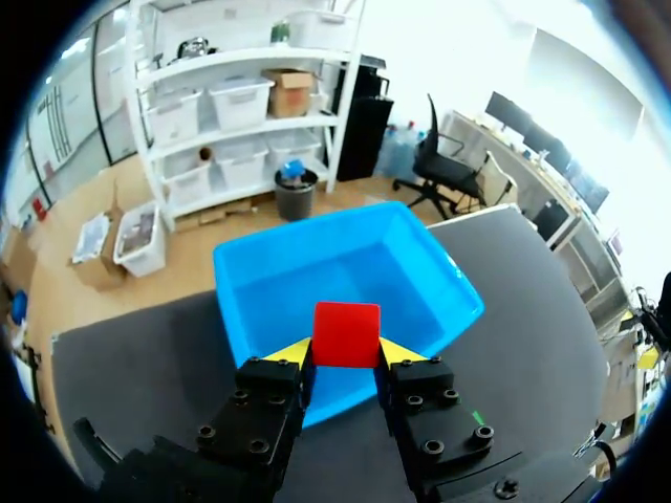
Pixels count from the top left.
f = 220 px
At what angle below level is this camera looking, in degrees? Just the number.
50

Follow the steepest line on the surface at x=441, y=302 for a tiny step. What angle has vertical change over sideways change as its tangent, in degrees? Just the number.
88

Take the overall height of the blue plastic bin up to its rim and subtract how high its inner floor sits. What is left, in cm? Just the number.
7

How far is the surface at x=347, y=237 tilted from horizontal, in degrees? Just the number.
86

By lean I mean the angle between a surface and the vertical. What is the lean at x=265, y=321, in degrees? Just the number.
86

